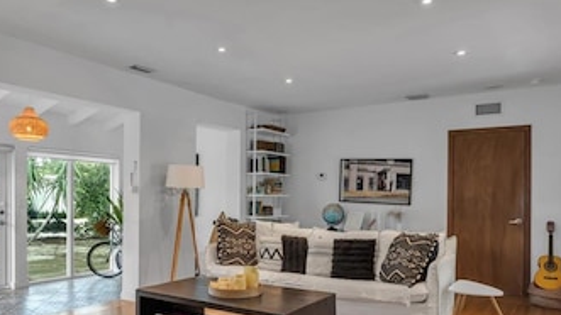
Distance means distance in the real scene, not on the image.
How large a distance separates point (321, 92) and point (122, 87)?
2.38 meters

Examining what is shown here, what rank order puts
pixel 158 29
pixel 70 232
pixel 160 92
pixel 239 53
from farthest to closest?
pixel 70 232, pixel 160 92, pixel 239 53, pixel 158 29

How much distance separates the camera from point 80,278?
266 inches

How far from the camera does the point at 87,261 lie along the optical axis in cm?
688

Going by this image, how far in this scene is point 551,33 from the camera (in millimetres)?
4031

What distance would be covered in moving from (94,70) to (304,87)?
235 cm

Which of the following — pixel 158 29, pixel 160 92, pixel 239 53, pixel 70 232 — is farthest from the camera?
pixel 70 232

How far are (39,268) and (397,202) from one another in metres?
4.74

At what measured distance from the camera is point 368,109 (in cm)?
713

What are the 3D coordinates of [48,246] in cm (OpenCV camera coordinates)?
(-307, 118, 651)

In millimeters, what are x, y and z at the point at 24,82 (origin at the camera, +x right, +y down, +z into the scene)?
(-2124, -624, 4099)

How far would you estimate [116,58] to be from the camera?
4593mm

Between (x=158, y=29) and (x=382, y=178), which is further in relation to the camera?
(x=382, y=178)

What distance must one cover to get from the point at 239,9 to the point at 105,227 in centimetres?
473

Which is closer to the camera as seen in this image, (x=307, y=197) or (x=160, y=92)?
(x=160, y=92)

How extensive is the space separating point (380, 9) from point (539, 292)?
3.68m

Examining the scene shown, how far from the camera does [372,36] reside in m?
4.06

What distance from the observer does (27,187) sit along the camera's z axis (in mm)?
6163

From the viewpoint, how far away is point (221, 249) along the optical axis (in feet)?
16.9

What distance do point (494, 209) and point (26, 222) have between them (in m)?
5.64

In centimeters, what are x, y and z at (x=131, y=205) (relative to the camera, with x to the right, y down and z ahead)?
(-161, 52, 537)

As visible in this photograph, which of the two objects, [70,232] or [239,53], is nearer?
[239,53]

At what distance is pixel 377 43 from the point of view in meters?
4.23
